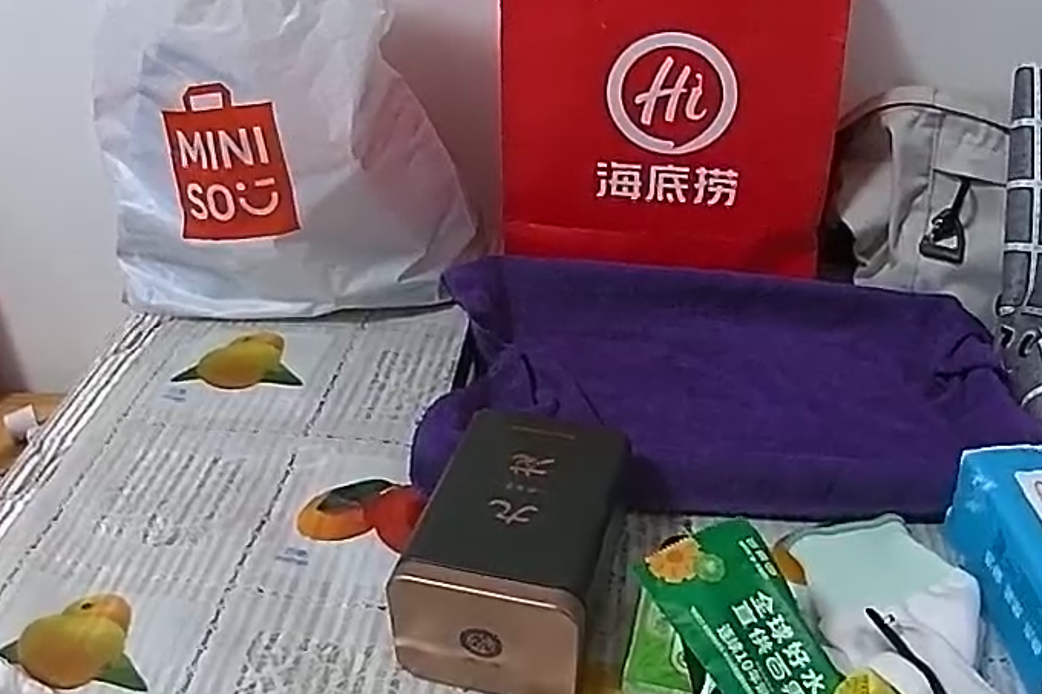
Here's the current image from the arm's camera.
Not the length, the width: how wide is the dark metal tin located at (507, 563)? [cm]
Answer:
7.8
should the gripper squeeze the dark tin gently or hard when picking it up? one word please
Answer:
gently
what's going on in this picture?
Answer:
a table with a fruit-patterned cover holds a dark tin, some green packets, a blue box and a purple cloth-covered container, with shopping bags standing behind.
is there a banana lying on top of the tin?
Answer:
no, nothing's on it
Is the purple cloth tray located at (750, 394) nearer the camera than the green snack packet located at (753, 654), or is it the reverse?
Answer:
green snack packet
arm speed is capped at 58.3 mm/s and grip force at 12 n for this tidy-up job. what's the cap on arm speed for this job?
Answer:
the arm speed is capped at 58.3 mm/s.
